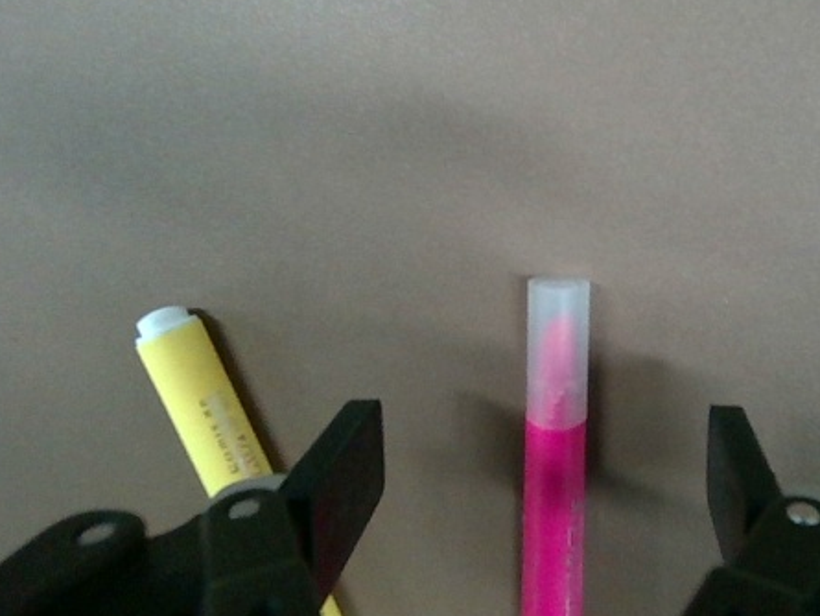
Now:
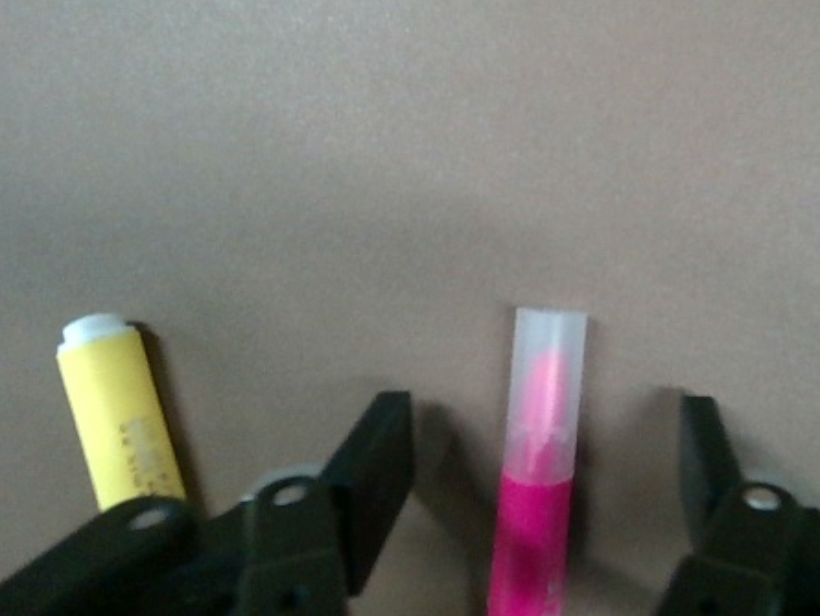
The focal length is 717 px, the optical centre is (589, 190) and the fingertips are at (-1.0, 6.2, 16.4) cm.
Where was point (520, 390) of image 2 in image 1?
[536, 351]
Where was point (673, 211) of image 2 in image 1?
[662, 184]
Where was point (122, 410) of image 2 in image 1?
[199, 388]
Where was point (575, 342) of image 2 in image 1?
[581, 308]
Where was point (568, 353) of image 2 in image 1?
[576, 318]
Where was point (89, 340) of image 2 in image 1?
[161, 333]
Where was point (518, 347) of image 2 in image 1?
[532, 316]
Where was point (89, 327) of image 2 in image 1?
[158, 321]
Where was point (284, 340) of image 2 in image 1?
[328, 316]
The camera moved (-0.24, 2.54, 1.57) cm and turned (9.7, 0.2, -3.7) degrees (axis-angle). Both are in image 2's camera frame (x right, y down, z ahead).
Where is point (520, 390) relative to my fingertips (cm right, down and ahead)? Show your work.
Same point in image 1: (536, 351)
Lens distortion: small
Corrected for the turn = (536, 351) rotated by (-9.7, -0.2, 3.7) degrees = (516, 481)
Parallax in y = 481 − 390 = 91 px
Pixels from centre = 481 − 190 = 291 px
Depth = (focal length × move down − pixels from centre × move ahead) ÷ parallax = (717 × 2.54 − 291 × 1.57) ÷ 91 = (1821.18 − 456.87) ÷ 91 = 1364.31 ÷ 91 = 15.0 cm
Right of the camera = (x − centre x) × depth ÷ focal length = (520 − 589) × 15.0 ÷ 717 = -1.4 cm
Down from the camera = (y − centre y) × depth ÷ focal length = (390 − 190) × 15.0 ÷ 717 = 4.2 cm
From the fingertips = (right, down, depth) − fingertips = (-1.4, 4.2, 15.0) − (-1.0, 6.2, 16.4) = (-0.4, -2.0, -1.4) cm
Between the fingers? no
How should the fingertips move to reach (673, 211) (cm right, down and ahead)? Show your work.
Same point in image 1: (662, 184)
Lens distortion: small
Corrected for the turn = (662, 184) rotated by (-9.7, -0.2, 3.7) degrees = (657, 311)
Parallax in y = 311 − 211 = 100 px
Pixels from centre = 311 − 190 = 121 px
Depth = (focal length × move down − pixels from centre × move ahead) ÷ parallax = (717 × 2.54 − 121 × 1.57) ÷ 100 = (1821.18 − 189.97) ÷ 100 = 1631.21 ÷ 100 = 16.3 cm
Right of the camera = (x − centre x) × depth ÷ focal length = (673 − 589) × 16.3 ÷ 717 = 1.9 cm
Down from the camera = (y − centre y) × depth ÷ focal length = (211 − 190) × 16.3 ÷ 717 = 0.5 cm
From the fingertips = (right, down, depth) − fingertips = (1.9, 0.5, 16.3) − (-1.0, 6.2, 16.4) = (2.9, -5.7, -0.1) cm
Between the fingers? no
